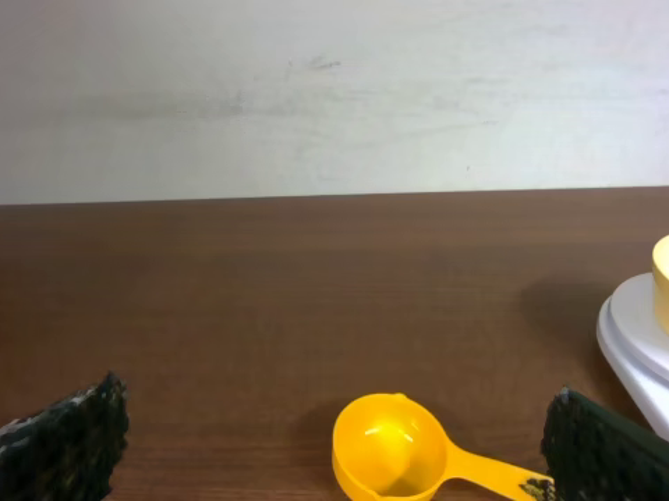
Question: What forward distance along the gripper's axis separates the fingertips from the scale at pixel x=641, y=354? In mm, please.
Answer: 166 mm

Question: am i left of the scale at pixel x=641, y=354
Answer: yes

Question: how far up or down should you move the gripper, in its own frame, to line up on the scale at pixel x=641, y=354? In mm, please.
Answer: down 119 mm

